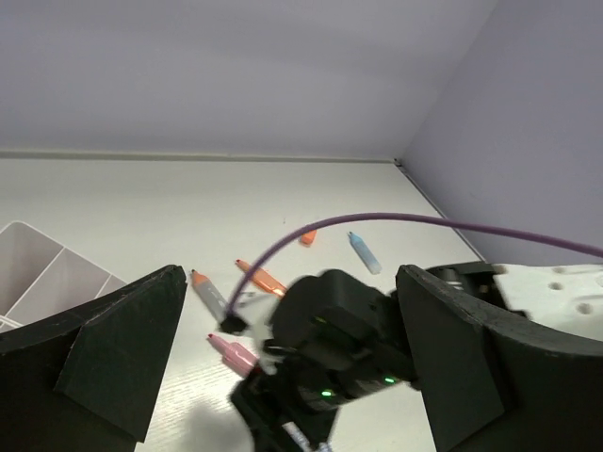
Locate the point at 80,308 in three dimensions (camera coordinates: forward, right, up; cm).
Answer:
(9.9, -6.0, -2.1)

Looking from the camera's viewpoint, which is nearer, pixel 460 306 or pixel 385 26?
pixel 460 306

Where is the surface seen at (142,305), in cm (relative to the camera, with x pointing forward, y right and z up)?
(11.3, -5.0, -2.3)

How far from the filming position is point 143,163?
69.7 centimetres

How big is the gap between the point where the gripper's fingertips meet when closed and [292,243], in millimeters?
534

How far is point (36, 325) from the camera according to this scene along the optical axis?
0.087 meters

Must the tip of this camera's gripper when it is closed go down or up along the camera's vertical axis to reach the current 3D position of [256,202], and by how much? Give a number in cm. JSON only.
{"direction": "up", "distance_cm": 7.3}

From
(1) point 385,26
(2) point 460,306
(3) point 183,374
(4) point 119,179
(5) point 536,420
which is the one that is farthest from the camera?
(1) point 385,26

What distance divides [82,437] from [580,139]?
0.914 m

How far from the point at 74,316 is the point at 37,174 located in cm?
63.3

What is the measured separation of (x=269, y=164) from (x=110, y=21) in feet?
1.293

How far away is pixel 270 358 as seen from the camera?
0.324 m

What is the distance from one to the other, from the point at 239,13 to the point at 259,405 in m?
0.620

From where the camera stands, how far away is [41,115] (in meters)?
0.620

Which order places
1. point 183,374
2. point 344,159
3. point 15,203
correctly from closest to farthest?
point 183,374, point 15,203, point 344,159

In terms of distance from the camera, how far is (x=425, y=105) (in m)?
1.003

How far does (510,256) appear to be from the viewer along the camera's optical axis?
866 millimetres

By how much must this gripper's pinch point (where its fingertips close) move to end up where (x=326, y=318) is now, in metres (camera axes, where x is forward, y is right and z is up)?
(0.100, 0.021, -0.043)

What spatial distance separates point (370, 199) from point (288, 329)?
2.171ft

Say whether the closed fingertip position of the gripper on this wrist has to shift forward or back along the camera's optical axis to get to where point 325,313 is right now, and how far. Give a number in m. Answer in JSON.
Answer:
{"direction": "forward", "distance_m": 0.098}

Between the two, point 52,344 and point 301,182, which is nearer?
point 52,344

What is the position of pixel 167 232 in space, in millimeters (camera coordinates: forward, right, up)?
(598, -223, -1)

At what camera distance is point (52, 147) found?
0.666 metres

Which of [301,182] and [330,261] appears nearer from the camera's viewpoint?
[330,261]

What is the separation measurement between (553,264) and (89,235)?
0.896 meters

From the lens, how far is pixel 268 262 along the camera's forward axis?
0.631m

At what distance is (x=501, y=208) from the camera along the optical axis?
0.877 metres
